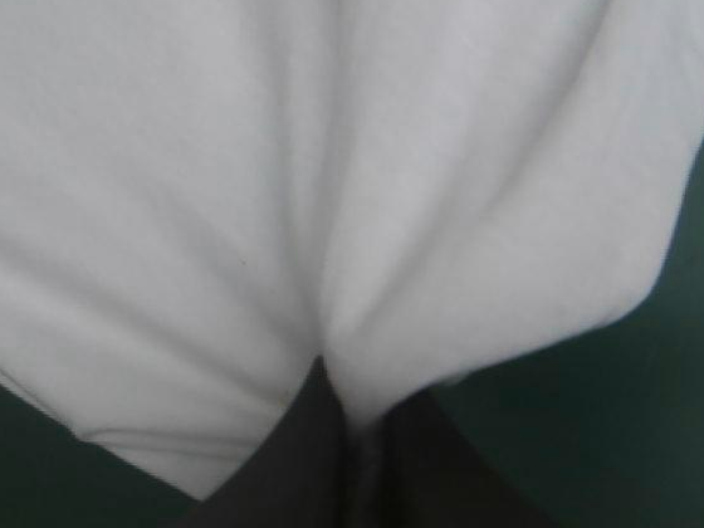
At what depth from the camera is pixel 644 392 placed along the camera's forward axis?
6.42 inches

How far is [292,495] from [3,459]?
7.61 inches

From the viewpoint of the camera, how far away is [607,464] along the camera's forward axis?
0.549 ft

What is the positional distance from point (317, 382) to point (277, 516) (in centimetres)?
3.6

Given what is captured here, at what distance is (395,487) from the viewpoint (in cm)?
8.6

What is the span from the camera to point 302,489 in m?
0.08

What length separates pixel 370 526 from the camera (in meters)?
0.11

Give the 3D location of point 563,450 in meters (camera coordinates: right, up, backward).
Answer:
(0.057, -0.050, -0.170)

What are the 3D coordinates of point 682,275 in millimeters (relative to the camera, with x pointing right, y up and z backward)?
(83, -3, -157)

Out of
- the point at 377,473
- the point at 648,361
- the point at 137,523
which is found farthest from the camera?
the point at 137,523

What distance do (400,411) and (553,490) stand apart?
0.320 feet

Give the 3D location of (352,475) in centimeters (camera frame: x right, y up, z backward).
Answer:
(0.0, -3.5, -10.6)

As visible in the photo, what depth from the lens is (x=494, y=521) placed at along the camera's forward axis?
69 millimetres

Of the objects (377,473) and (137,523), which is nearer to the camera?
(377,473)

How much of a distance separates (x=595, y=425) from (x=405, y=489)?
0.11m

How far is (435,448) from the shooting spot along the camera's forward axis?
8.6 centimetres

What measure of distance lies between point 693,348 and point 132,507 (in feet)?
0.58

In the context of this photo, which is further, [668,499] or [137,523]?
[137,523]

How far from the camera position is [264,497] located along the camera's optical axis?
7.4 cm

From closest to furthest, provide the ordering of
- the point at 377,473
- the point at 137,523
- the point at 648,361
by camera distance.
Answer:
the point at 377,473, the point at 648,361, the point at 137,523

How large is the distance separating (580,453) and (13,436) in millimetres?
187

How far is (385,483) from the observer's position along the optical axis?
3.89 inches

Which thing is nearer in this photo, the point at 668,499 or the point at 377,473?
the point at 377,473
